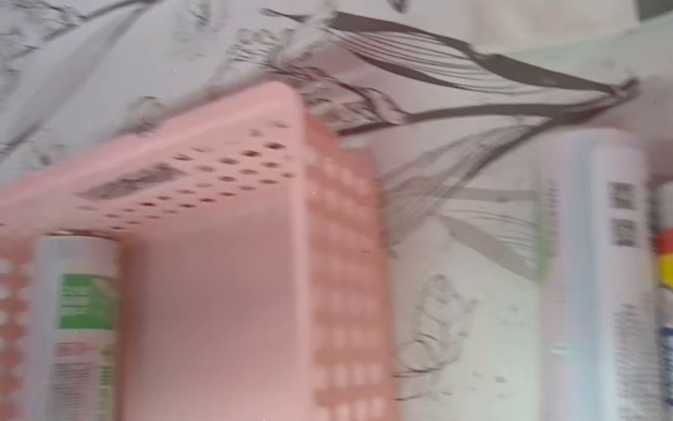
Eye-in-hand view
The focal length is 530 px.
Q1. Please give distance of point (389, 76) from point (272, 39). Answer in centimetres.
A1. 10.0 cm.

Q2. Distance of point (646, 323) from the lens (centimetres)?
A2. 17.9 cm.

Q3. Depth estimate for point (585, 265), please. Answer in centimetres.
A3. 18.7 cm.

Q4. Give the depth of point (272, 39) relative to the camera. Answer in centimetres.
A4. 37.4 cm.

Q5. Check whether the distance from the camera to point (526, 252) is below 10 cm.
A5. No.

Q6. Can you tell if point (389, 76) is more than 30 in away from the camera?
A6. No.

